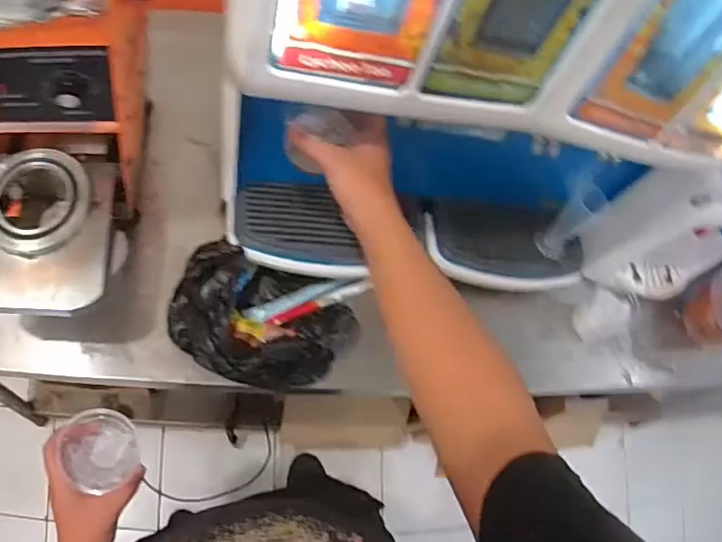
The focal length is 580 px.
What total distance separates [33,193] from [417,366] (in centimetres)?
54.4

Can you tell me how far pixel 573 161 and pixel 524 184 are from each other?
0.239ft

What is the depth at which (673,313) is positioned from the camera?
100.6 cm

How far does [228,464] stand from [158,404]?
269 mm

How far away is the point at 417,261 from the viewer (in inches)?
19.75

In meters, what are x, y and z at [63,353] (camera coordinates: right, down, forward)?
(-0.391, 0.109, 0.680)

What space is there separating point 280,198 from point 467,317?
0.367m

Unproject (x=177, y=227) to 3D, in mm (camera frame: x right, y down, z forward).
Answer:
(-268, -65, 814)

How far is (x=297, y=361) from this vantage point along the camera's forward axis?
71.1 centimetres

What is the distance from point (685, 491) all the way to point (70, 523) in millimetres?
1920

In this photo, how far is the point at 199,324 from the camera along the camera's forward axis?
26.56 inches

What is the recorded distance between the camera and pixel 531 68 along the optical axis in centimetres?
44.6

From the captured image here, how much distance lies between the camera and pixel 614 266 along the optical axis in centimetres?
90.8

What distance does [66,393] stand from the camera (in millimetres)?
1242

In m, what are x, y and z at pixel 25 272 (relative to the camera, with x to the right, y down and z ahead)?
(-0.360, -0.001, 0.544)

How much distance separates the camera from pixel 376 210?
0.524 metres

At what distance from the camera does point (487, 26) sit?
1.321 feet
